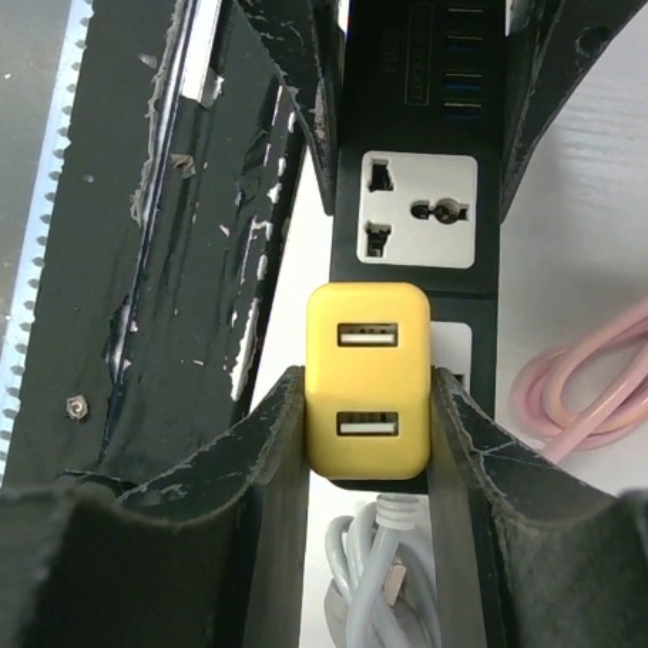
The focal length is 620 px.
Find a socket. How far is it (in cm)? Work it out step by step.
Location: (417, 188)
Edges: (359, 206), (476, 213)
Size in the image = sqrt((476 - 359)^2 + (213 - 206)^2) = 117 px
Real size ≈ 3.4 cm
Distance from the camera = focal length * real size / size in the image = 620 * 3.4 / 117 = 18.0 cm
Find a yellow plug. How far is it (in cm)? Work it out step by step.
Location: (368, 316)
Edges: (367, 284), (367, 479)
Size in the image = 479 - 284 = 195 px
Real size ≈ 3.9 cm
Distance from the camera = focal length * real size / size in the image = 620 * 3.9 / 195 = 12.4 cm
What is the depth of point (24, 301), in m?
0.300
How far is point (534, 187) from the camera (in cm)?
25.5
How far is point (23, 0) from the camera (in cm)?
30.3
